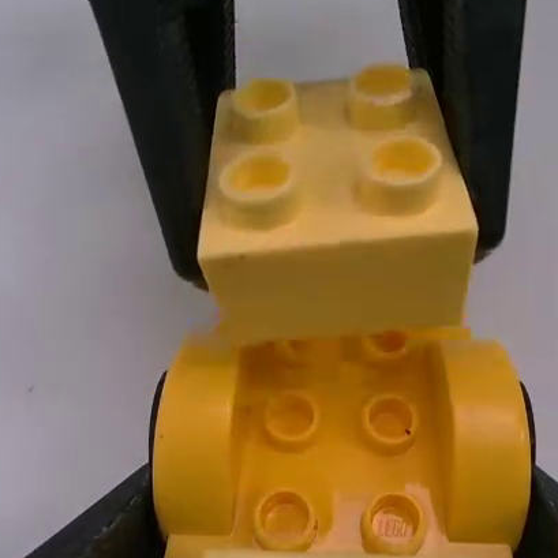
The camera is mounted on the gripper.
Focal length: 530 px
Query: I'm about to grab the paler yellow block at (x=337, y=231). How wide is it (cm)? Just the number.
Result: 3.2
